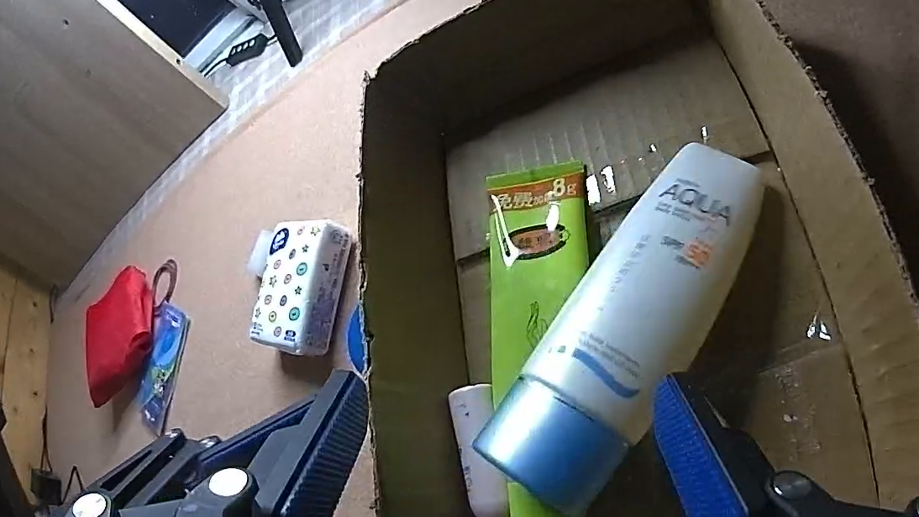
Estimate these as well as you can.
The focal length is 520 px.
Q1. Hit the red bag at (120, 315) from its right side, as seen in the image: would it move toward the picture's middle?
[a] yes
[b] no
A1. [b] no

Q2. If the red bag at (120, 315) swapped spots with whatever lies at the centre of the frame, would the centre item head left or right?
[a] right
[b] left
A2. [b] left

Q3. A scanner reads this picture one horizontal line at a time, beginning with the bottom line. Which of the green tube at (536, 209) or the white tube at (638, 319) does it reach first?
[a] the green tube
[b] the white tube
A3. [b] the white tube

